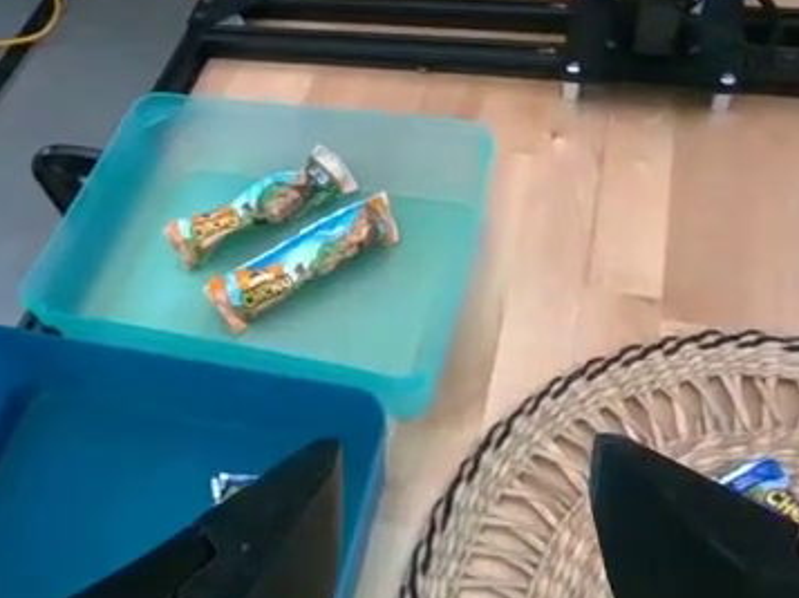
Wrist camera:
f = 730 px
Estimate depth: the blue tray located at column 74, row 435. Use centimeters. Somewhere near 45.4 cm.
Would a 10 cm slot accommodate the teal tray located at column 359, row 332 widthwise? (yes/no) no
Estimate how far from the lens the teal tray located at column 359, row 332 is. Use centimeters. The depth is 46.6 cm.
